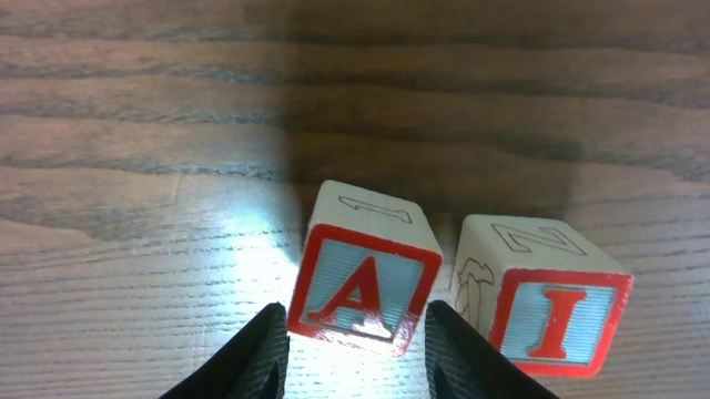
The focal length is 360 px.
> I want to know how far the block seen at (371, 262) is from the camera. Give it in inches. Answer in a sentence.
Its depth is about 3.1 in.
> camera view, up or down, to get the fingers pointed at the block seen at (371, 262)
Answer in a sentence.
Move the hand up.
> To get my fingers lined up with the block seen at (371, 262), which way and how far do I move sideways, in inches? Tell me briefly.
Around 0.2 in to the right.
